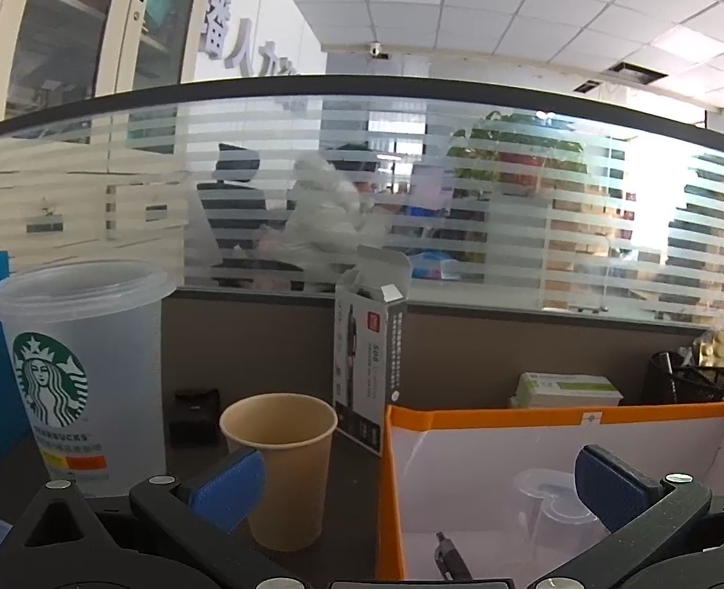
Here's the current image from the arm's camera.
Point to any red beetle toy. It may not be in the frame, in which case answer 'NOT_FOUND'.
NOT_FOUND
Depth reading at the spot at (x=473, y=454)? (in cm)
29.2cm
